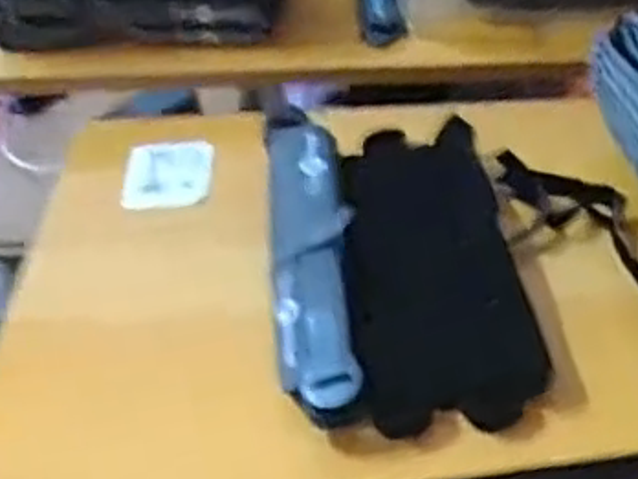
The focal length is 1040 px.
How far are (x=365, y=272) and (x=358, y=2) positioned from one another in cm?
30.0

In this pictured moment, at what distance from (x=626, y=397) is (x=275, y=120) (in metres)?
0.255

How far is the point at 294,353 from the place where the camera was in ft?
1.618

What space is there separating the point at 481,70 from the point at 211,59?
7.72 inches

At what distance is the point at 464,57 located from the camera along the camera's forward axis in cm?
71.7

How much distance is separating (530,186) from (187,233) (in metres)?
0.202

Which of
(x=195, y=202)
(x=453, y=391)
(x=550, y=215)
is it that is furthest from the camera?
(x=195, y=202)

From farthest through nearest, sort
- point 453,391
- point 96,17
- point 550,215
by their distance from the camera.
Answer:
point 96,17, point 550,215, point 453,391

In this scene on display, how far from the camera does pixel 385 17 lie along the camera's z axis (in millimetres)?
736

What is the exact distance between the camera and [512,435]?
471mm

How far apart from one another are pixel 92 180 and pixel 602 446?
13.23 inches

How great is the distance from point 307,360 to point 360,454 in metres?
0.050

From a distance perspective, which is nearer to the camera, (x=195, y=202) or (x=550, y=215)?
(x=550, y=215)

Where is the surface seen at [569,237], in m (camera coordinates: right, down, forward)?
(0.135, -0.001, 0.556)

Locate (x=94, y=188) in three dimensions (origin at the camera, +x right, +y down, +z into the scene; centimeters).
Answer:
(-13.3, -3.0, 62.4)

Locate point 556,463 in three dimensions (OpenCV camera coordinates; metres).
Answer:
(0.106, 0.100, 0.462)

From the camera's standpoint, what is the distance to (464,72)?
0.726 meters

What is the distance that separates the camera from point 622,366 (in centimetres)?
49.4

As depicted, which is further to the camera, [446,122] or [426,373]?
[446,122]

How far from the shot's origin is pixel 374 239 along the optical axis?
21.26 inches

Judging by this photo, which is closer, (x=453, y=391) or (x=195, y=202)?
(x=453, y=391)

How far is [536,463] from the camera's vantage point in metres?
0.463

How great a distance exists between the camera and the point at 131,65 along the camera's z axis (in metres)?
0.763
